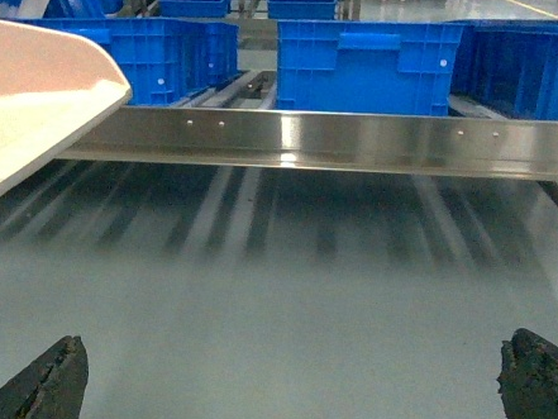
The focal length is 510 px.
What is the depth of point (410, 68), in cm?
91.6
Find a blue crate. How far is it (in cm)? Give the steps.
Location: (354, 67)
Edge pixels: (279, 67), (452, 69)
Apparent span = sqrt((452 - 279)^2 + (69 - 67)^2) = 173 px
True span: about 31.5 cm
Depth = focal length * true span / apparent span = 510 * 31.5 / 173 = 92.9 cm
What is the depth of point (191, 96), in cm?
110.3
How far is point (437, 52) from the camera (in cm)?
89.5
